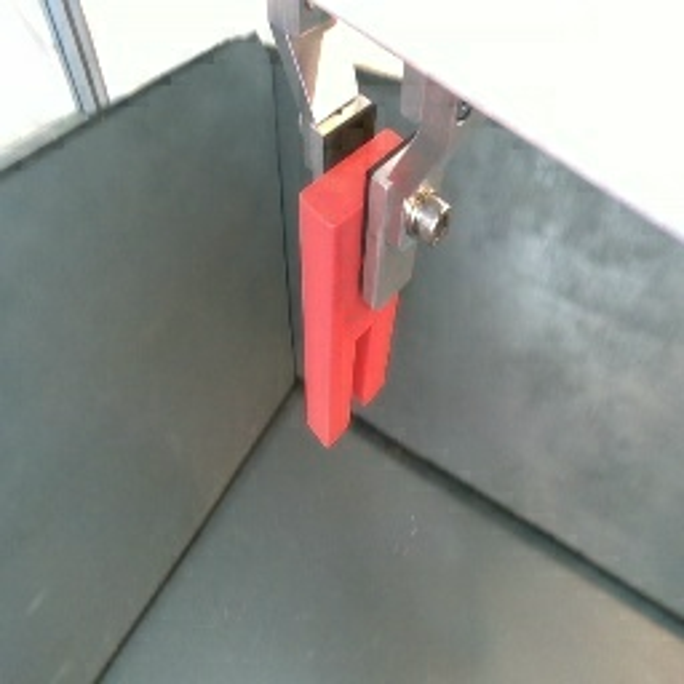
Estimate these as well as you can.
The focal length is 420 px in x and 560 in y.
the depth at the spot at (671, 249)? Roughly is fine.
268 mm.

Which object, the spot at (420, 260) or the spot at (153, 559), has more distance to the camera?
The spot at (420, 260).

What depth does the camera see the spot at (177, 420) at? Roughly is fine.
299 mm.

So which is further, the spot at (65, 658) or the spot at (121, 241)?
The spot at (121, 241).

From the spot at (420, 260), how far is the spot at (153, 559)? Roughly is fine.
251 mm.

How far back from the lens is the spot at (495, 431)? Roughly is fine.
304 mm.

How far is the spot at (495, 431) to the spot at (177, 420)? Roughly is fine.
230 mm.

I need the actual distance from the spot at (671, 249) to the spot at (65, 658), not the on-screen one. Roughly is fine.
418 mm.

